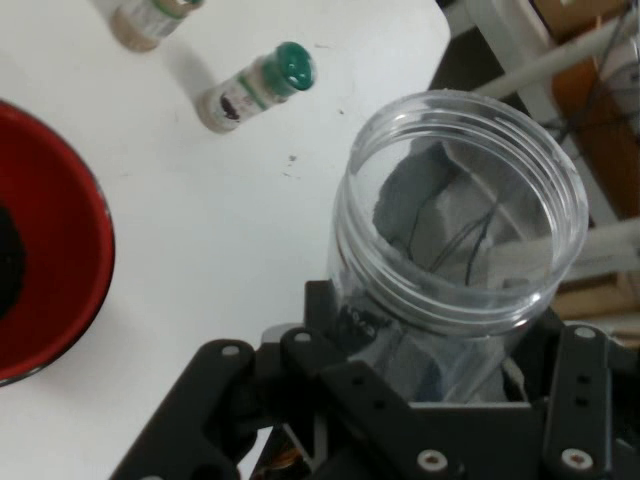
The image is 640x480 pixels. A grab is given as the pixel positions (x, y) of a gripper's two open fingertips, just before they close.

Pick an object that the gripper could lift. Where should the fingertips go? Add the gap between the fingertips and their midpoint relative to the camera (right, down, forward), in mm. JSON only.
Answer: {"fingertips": [[249, 45], [292, 115]], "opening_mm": 60, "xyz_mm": [-37, -120, 456]}

